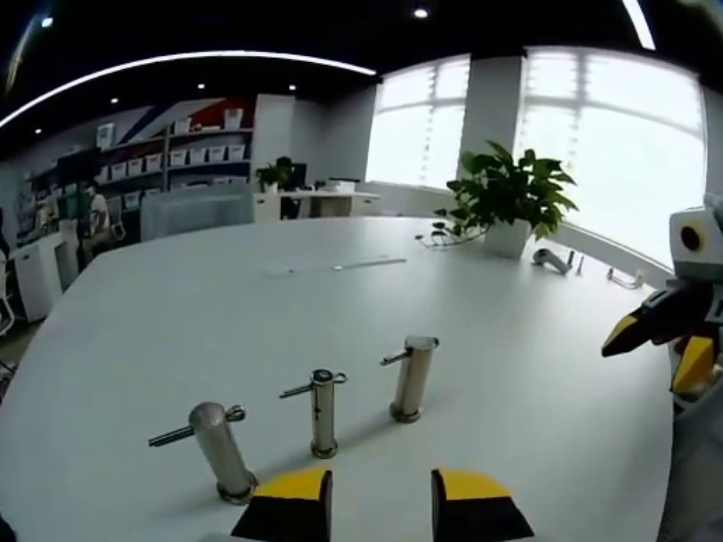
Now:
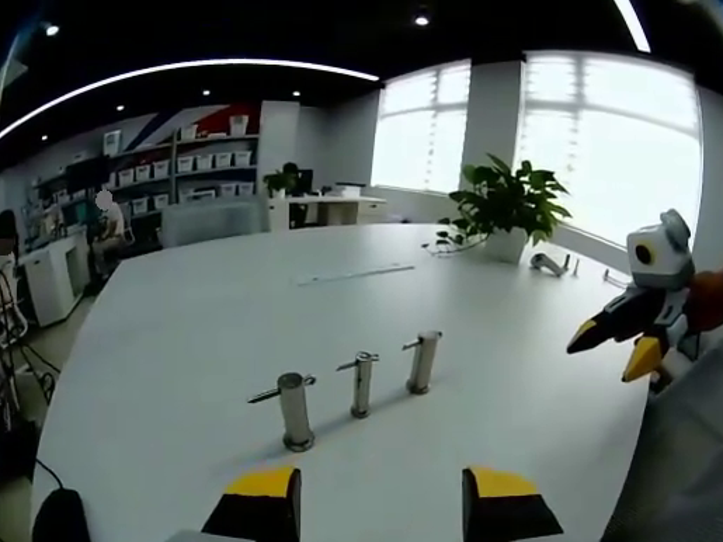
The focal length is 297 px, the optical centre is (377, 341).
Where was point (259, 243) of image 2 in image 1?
[241, 234]
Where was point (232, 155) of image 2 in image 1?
[225, 149]
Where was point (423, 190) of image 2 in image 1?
[418, 186]
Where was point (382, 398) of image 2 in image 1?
[359, 426]
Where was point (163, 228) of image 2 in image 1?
[144, 220]
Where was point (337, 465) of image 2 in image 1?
hidden
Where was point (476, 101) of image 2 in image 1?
[475, 97]
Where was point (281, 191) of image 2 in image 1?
[273, 185]
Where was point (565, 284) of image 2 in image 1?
[570, 282]
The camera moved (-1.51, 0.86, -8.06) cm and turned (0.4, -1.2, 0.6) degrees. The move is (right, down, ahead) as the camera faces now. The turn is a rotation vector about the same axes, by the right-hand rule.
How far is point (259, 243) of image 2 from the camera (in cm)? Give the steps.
Same point in image 1: (241, 234)
Lens distortion: too large to triangulate
Depth by eye ≈ 83.9 cm
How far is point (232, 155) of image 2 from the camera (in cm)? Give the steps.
Same point in image 1: (225, 149)
Lens distortion: too large to triangulate
Depth by eye ≈ 375.9 cm
